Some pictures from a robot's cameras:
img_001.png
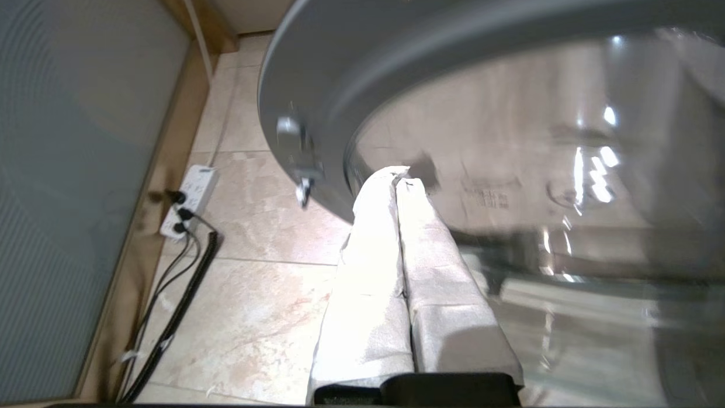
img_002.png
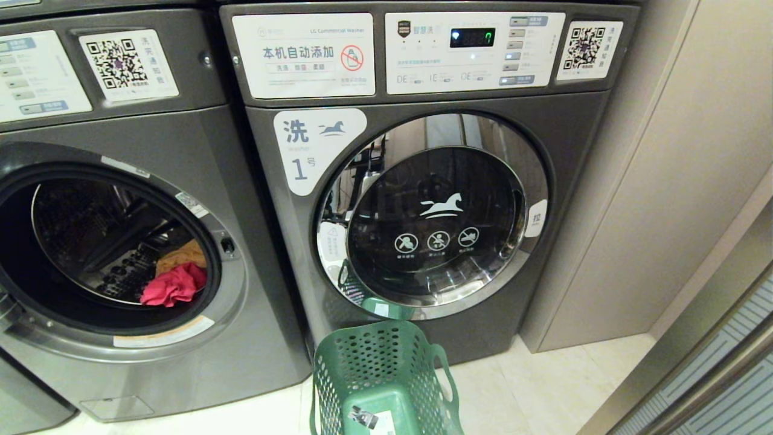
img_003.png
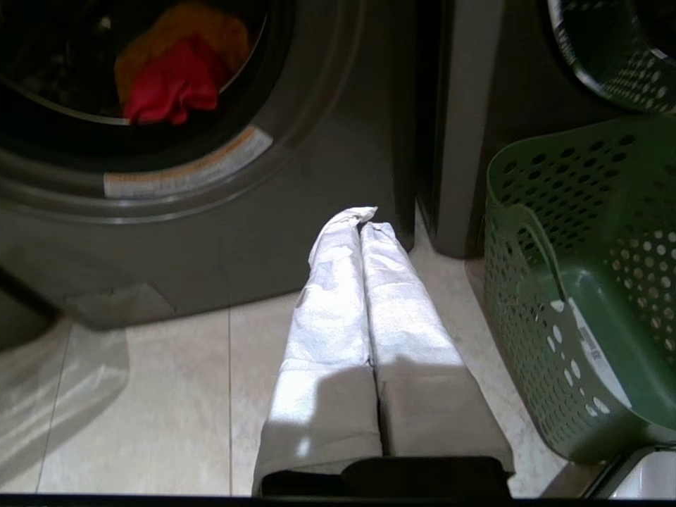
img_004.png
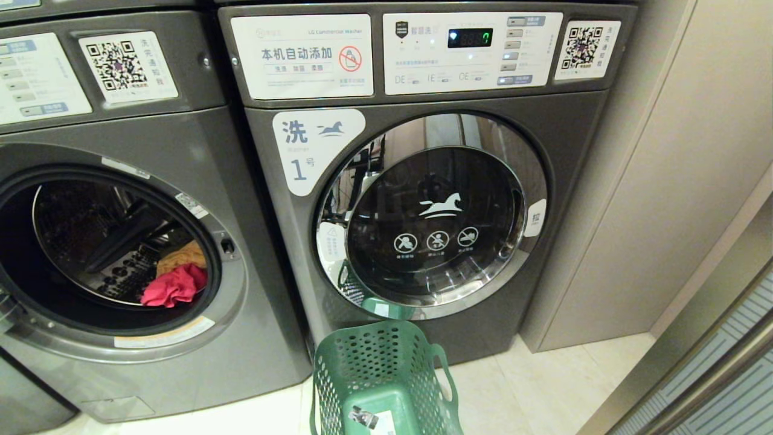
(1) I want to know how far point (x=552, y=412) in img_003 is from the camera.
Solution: 58.6 cm
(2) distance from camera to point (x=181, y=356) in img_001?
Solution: 101.2 cm
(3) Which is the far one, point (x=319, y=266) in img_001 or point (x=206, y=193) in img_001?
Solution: point (x=206, y=193) in img_001
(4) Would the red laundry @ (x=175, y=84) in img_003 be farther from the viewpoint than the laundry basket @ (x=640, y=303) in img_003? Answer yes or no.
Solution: no
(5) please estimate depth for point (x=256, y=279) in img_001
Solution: 103.3 cm
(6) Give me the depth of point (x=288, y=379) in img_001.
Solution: 89.5 cm
